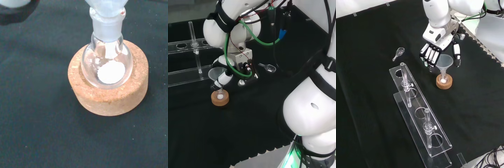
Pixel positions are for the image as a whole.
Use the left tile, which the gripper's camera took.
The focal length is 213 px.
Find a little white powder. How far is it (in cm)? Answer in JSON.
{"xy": [111, 72], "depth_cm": 19.0}
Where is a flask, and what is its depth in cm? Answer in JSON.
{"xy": [106, 63], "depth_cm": 18.6}
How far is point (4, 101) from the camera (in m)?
0.23
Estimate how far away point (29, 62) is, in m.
0.26
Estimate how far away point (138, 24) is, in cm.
27.9
